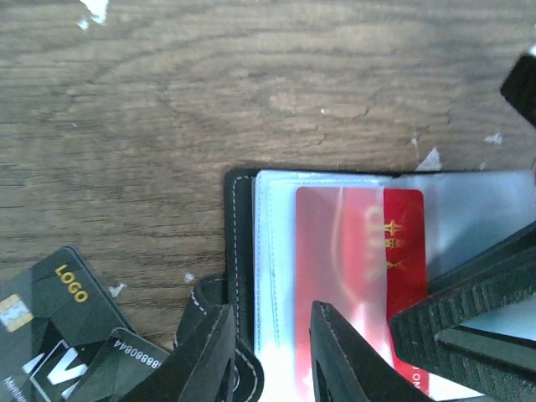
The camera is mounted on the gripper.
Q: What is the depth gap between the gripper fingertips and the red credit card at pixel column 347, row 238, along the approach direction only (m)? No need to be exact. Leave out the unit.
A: 0.04
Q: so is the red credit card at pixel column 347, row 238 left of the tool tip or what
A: no
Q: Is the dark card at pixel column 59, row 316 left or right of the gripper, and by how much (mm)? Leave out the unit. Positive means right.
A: -77
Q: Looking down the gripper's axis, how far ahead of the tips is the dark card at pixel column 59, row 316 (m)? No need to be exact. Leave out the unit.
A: 0.02
